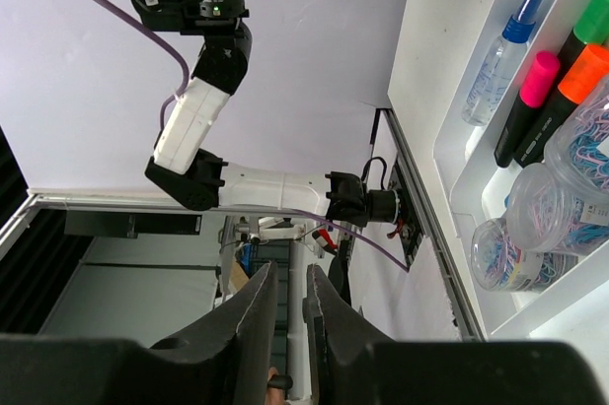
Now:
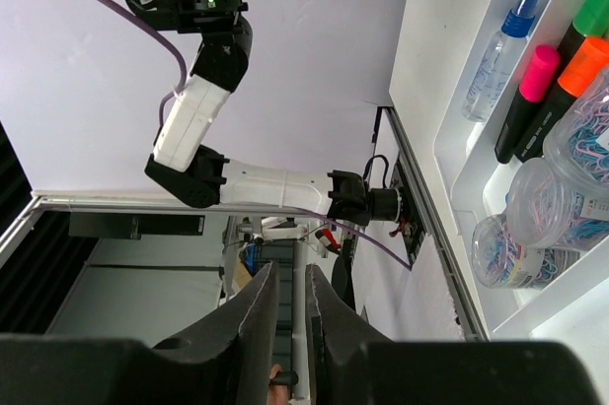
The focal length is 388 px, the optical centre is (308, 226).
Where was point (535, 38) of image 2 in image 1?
[536, 45]
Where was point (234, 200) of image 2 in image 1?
[232, 202]
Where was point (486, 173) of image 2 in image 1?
[485, 177]
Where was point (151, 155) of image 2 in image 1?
[151, 157]
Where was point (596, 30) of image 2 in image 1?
[597, 37]
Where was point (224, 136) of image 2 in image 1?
[223, 138]
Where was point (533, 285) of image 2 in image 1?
[532, 288]
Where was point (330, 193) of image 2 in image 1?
[328, 194]
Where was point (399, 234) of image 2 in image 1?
[396, 235]
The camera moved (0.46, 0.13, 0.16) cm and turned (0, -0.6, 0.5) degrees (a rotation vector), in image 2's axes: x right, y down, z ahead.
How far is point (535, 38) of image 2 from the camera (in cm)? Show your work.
Match in image 1: (536, 45)
Lens distortion: small
With the camera's turn undone = (536, 45) rotated by (0, 0.6, -0.5) degrees = (540, 42)
Shift in x = 540 - 535 = 5 px, too small to triangulate
Depth ≈ 28.4 cm
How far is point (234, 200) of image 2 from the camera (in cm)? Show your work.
Match in image 1: (232, 202)
Lens distortion: small
With the camera's turn undone = (232, 202) rotated by (0, 0.6, -0.5) degrees = (236, 203)
Shift in y = 203 - 200 = 3 px, too small to triangulate
Depth ≈ 66.5 cm
